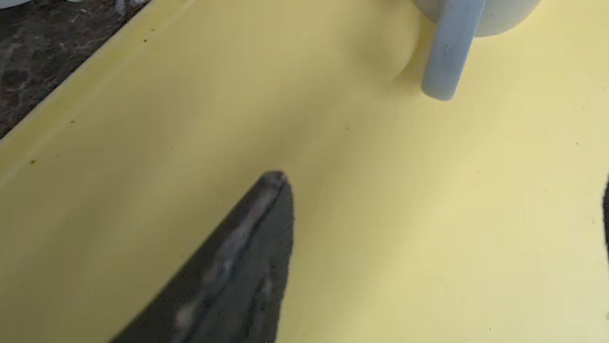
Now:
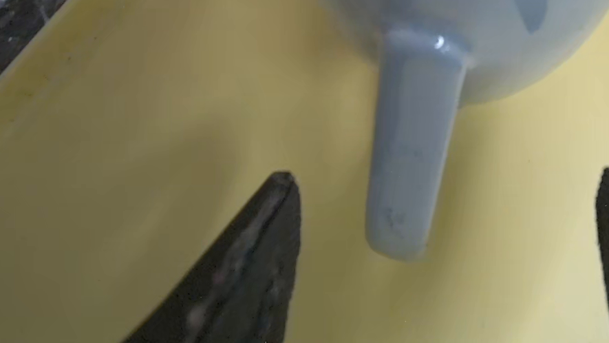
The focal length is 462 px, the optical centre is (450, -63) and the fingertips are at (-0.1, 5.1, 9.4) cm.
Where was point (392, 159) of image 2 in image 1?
[450, 9]
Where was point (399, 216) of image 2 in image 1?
[451, 50]
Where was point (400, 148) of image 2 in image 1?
[457, 3]
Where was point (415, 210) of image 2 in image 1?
[459, 51]
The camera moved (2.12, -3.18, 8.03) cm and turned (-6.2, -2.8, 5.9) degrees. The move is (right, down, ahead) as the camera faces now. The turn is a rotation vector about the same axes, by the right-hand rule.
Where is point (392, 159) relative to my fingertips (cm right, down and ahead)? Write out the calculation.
In image 1: (450, 9)
Lens distortion: small
With the camera's turn undone = (450, 9) rotated by (6.2, 2.8, -5.9) degrees = (477, -43)
Disparity in y = -43 - 159 = -202 px
Pixels from centre = -43 - (-63) = 20 px
Depth = (focal length · move down - pixels from centre · move ahead) / disparity = (462 · (-3.18) - 20 · 8.03) / (-202) = (-1469.16 - 160.6) / (-202) = -1629.76 / (-202) = 8.1 cm
Right of the camera ≈ -1.0 cm
Down from the camera ≈ 3.6 cm
From the fingertips = (right, down, depth) - fingertips = (-1.0, 3.6, 8.1) - (-0.1, 5.1, 9.4) = (-0.9, -1.5, -1.3) cm
Would the fingertips close on that exact spot? no
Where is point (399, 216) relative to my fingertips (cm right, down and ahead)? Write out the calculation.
In image 1: (451, 50)
Lens distortion: small
With the camera's turn undone = (451, 50) rotated by (6.2, 2.8, -5.9) degrees = (482, -3)
Disparity in y = -3 - 216 = -219 px
Pixels from centre = -3 - (-63) = 60 px
Depth = (focal length · move down - pixels from centre · move ahead) / disparity = (462 · (-3.18) - 60 · 8.03) / (-219) = (-1469.16 - 481.8) / (-219) = -1950.96 / (-219) = 8.9 cm
Right of the camera ≈ -1.0 cm
Down from the camera ≈ 5.0 cm
From the fingertips = (right, down, depth) - fingertips = (-1.0, 5.0, 8.9) - (-0.1, 5.1, 9.4) = (-0.9, -0.1, -0.5) cm
Would the fingertips close on that exact spot? yes
